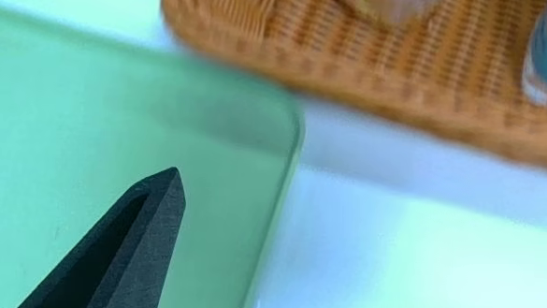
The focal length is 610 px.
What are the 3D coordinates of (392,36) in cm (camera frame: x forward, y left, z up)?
(39.0, -7.7, 7.5)

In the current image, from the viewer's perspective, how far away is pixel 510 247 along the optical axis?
13.30 inches

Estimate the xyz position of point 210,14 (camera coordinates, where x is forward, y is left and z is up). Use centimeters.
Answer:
(32.2, 3.0, 6.9)

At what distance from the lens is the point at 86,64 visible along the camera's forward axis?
393 mm

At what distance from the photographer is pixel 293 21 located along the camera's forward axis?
395mm

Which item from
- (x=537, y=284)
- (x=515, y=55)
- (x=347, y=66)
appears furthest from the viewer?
(x=515, y=55)

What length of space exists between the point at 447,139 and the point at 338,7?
112 millimetres

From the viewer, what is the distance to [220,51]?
0.296 meters

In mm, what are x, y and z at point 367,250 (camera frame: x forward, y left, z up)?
(341, -54, -55)

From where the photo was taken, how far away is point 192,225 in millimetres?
349

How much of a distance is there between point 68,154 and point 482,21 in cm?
27.0

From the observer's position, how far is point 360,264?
33.7cm

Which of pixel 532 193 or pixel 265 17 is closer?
pixel 532 193

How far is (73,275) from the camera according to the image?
9.2 cm

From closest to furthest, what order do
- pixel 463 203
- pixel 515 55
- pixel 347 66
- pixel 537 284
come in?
pixel 347 66 → pixel 537 284 → pixel 463 203 → pixel 515 55

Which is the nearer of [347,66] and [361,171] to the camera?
[347,66]

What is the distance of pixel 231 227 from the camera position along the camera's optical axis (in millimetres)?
347

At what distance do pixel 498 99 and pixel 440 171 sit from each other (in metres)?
0.063

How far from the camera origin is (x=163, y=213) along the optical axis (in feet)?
0.365

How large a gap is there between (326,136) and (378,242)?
7.3cm

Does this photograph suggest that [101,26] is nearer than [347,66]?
No

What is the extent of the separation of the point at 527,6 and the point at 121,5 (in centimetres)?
26.6

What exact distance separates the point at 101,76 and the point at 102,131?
0.037m
